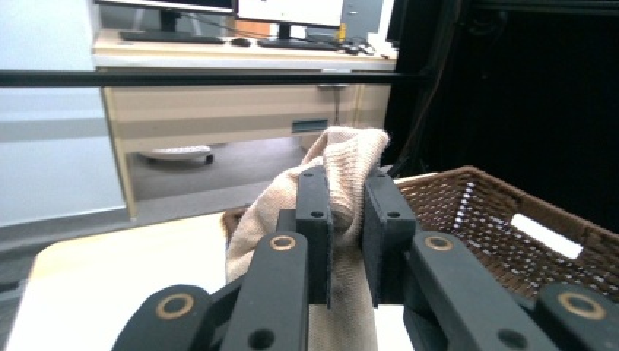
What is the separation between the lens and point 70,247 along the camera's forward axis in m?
0.433

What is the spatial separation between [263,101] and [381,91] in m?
0.694

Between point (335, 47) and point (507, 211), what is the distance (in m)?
1.542

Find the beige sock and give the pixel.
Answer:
[343, 157]

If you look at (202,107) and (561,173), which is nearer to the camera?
(561,173)

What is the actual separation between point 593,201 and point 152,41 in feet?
5.831

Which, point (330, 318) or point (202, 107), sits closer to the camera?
point (330, 318)

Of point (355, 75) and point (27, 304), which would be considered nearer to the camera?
point (27, 304)

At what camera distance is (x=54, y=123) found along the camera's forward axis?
1171mm

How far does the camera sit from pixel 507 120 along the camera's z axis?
1.295 m

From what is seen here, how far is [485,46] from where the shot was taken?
1340 millimetres

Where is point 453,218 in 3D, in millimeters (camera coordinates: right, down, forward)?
(230, 69, 507)

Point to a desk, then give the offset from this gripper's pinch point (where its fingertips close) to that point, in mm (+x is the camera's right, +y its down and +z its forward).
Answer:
(219, 110), offset (-423, -306, 1339)

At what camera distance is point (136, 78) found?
3.147ft

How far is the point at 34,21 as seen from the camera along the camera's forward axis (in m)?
1.039

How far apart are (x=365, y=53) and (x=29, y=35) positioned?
1429mm

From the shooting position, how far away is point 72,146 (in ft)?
4.037

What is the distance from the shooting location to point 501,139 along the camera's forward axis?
1328 millimetres

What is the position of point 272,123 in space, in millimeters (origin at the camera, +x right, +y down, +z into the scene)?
(-190, -263, 1603)
